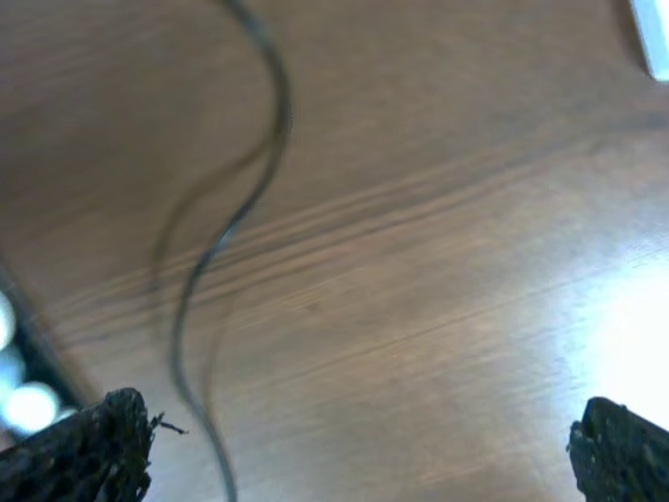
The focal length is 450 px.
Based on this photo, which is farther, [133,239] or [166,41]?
[133,239]

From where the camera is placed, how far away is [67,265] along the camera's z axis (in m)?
0.33

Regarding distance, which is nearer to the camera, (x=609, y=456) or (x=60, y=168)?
(x=609, y=456)

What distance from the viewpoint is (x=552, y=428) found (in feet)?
0.98

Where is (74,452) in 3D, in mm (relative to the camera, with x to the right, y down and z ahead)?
(-42, 32, 75)

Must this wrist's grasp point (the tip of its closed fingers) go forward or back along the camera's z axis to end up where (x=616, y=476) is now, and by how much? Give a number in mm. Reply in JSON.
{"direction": "back", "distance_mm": 17}

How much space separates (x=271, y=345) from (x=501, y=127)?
20.7cm

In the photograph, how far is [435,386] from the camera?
0.30 metres

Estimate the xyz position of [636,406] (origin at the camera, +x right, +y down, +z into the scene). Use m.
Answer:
(0.202, 0.104, 0.287)

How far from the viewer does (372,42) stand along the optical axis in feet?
0.90

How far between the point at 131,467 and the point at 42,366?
0.988 ft

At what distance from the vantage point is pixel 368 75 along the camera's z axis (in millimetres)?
278

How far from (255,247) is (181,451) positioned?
0.16 metres

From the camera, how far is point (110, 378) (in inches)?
13.18

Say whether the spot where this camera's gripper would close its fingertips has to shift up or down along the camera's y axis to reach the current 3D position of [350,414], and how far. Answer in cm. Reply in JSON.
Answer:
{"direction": "down", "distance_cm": 8.0}

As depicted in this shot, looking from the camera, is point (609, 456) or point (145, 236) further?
point (145, 236)

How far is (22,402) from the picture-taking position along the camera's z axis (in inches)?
13.51

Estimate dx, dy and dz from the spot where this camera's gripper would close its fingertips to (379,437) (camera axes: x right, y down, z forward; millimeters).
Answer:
(25, 96, 220)

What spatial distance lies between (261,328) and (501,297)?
6.37 inches

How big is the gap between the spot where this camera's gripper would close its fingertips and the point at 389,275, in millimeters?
204

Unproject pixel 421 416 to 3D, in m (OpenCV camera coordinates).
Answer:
(0.061, 0.114, 0.309)

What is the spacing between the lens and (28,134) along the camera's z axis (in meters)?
0.31

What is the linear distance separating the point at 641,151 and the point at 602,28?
0.08 meters

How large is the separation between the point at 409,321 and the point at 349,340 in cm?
4.3

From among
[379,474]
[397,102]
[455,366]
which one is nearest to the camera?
[397,102]

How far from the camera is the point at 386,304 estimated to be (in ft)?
0.98

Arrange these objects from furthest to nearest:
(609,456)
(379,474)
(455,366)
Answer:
(379,474), (455,366), (609,456)
